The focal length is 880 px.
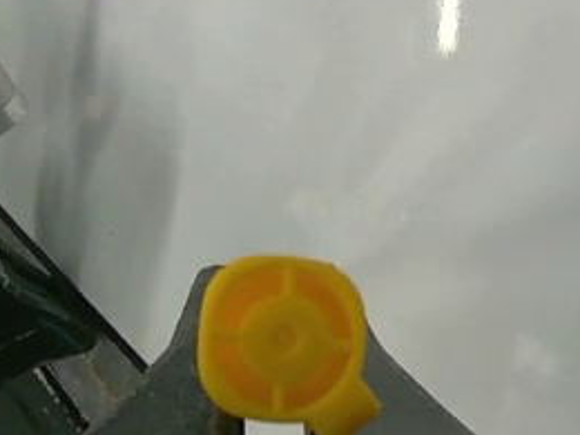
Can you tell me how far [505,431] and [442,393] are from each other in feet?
0.067

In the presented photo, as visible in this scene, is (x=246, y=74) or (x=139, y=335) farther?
(x=139, y=335)

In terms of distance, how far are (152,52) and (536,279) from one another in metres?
0.156

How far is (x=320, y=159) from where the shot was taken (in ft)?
0.868

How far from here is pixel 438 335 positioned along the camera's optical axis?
0.825 feet

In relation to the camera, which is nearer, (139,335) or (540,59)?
(540,59)

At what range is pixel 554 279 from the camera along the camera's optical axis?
227mm

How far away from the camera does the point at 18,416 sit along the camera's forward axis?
1.371 feet

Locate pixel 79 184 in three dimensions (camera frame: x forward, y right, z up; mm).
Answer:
(362, -87, 14)

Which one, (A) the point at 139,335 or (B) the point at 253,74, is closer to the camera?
(B) the point at 253,74

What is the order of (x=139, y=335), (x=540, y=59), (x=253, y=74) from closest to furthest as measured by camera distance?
(x=540, y=59) < (x=253, y=74) < (x=139, y=335)

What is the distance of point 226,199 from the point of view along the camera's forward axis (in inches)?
11.71

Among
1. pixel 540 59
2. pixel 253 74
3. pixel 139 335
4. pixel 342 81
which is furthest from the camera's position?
pixel 139 335

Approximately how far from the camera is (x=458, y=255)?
240 millimetres

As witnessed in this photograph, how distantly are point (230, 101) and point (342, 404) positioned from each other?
213 millimetres

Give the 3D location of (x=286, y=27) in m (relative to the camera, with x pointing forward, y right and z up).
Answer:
(0.262, -0.001, 0.057)

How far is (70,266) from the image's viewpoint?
1.258 ft

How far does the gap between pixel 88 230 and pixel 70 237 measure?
0.016 meters

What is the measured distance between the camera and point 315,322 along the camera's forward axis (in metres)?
0.078

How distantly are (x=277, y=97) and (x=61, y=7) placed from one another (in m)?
0.120

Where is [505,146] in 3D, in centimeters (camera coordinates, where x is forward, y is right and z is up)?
(22.2, 5.5, 1.8)

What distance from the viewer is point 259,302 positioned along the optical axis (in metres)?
0.077

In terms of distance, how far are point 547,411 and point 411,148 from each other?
80mm
